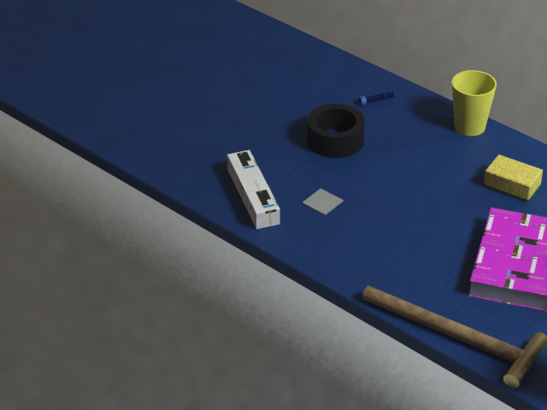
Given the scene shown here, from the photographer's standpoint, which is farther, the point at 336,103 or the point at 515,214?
the point at 336,103

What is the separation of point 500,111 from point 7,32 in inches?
42.74

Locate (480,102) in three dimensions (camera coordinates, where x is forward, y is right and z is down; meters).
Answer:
(2.676, 0.385, -0.190)

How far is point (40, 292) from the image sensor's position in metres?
3.734

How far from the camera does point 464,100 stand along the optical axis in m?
2.677

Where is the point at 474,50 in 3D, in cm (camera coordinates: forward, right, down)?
(314.9, 44.0, -33.8)

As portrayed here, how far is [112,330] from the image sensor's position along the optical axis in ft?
11.892

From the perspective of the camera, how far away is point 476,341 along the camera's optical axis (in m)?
2.284

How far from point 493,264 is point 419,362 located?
3.821 feet

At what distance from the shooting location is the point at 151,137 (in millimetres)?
2738

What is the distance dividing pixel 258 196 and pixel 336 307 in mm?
1190

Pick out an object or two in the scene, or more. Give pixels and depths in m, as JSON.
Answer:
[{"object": "box", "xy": [253, 190], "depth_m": 2.555}, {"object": "hammer", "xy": [466, 334], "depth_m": 2.292}]

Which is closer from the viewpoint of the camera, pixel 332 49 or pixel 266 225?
pixel 266 225

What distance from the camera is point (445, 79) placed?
3.252m

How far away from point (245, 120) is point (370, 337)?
1.002 meters

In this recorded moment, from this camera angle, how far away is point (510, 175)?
2.578 metres

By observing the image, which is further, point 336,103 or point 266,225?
point 336,103

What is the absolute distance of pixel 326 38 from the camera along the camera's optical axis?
345.2 cm
